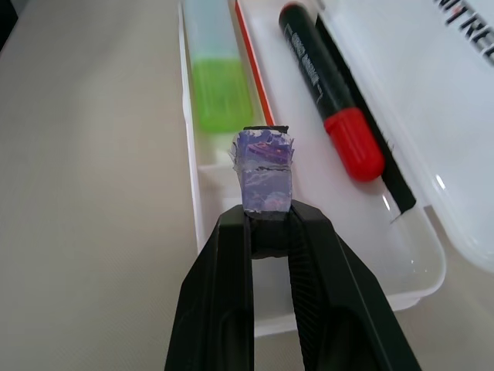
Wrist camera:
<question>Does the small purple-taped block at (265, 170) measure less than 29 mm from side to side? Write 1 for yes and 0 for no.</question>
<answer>1</answer>
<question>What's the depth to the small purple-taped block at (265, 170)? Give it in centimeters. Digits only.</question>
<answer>9</answer>
